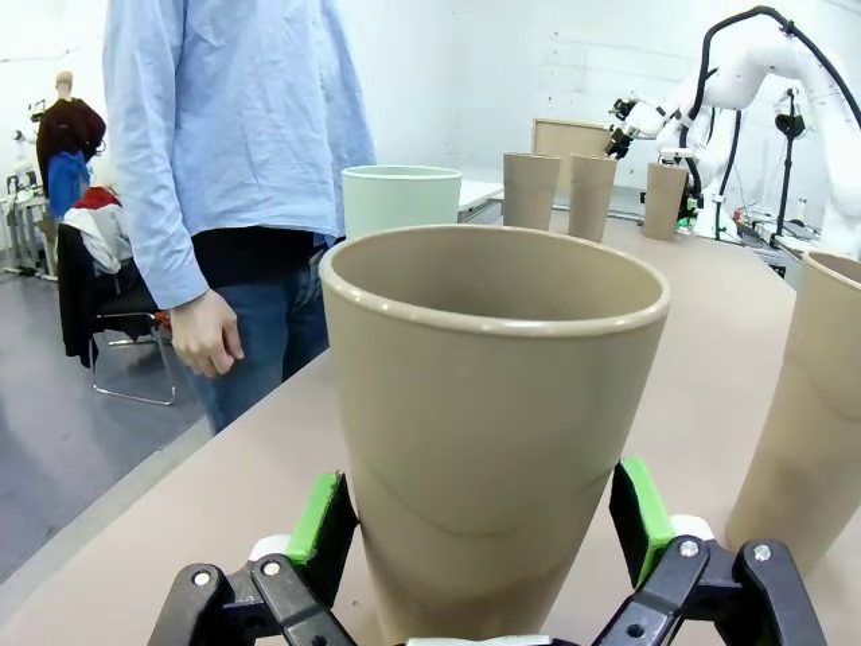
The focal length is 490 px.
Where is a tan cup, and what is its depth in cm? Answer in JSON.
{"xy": [491, 370], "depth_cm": 7.3}
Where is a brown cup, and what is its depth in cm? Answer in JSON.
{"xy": [593, 174], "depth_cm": 80.0}
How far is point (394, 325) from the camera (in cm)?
7.6
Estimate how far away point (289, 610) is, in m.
0.075
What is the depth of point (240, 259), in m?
0.638
